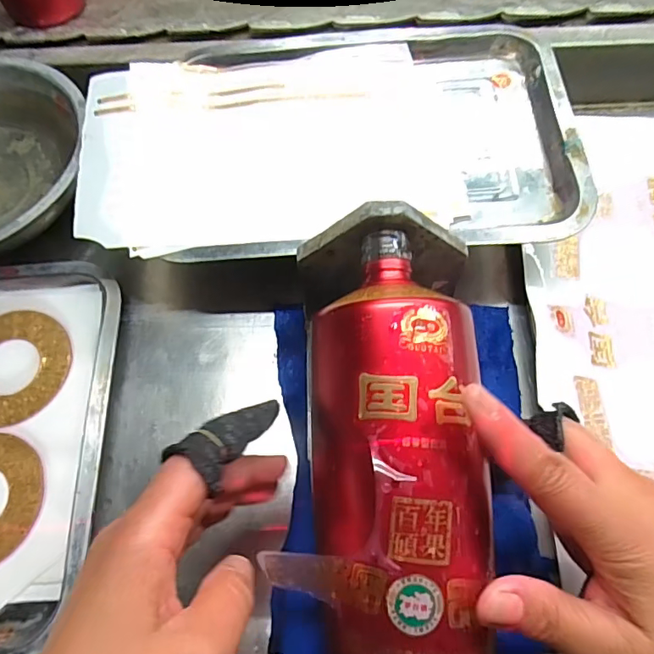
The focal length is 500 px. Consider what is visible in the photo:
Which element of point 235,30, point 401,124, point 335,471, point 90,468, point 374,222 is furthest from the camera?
point 235,30

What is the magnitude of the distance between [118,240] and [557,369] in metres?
0.304

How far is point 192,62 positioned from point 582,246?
34.5 centimetres

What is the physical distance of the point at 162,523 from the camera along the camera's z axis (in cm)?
18.8

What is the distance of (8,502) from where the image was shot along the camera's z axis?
319mm

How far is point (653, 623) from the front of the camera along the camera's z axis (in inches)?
7.32

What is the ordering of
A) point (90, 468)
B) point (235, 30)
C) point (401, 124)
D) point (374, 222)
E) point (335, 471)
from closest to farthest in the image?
point (335, 471)
point (374, 222)
point (90, 468)
point (401, 124)
point (235, 30)

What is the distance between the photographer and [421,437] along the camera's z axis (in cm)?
20.7

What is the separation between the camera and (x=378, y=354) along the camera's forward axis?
217mm

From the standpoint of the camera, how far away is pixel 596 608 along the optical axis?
19.6 cm

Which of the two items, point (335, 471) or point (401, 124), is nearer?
point (335, 471)

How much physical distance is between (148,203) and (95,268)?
0.217ft

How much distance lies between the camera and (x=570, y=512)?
0.196m

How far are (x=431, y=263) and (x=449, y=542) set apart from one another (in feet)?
0.507

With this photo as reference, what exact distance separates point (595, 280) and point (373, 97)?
22.1cm

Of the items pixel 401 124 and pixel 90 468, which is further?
pixel 401 124

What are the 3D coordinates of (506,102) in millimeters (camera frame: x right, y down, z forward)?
(138, -173, 389)

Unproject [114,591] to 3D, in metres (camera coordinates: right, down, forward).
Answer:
(-0.073, 0.092, 0.174)

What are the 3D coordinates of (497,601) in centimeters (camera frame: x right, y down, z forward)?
(6.4, 10.3, 19.0)

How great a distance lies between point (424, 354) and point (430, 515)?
0.065 metres

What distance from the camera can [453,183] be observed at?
0.360 metres

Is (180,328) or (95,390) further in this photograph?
(180,328)

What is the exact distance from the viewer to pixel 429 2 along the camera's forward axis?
480mm
